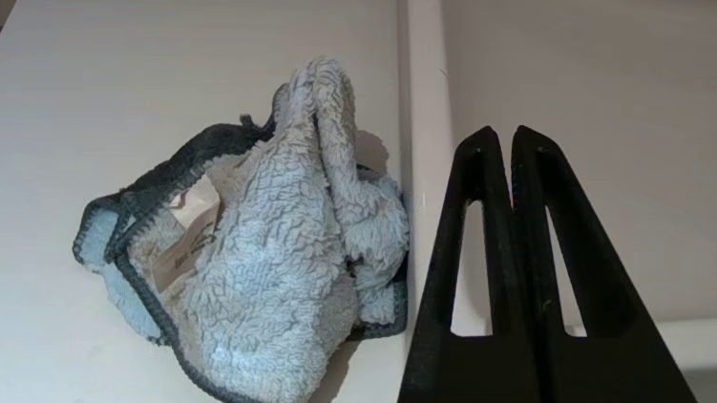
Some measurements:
**Question:** Camera-to-sink basin at (x=697, y=138) range? I need it in cm. No need to be exact.
**Answer:** 34 cm

**Question:** Work out how far the light blue-grey towel at (x=248, y=258) is from the camera's viewpoint. I need it in cm. No need to be exact.
**Answer:** 21 cm

**Question:** Identify whichever of pixel (x=334, y=389) and pixel (x=99, y=83) lies farther from the camera.
**Answer:** pixel (x=99, y=83)

**Question:** Given 49 cm, is pixel (x=123, y=273) nearer the camera than that? Yes or no?
**Answer:** yes

**Question:** Is the separation between pixel (x=125, y=188) and the camera under 10 cm? Yes or no?
**Answer:** no

**Question:** What's the distance from my viewpoint to pixel (x=247, y=264)? I need it in cm. No need to be exact.
**Answer:** 21 cm

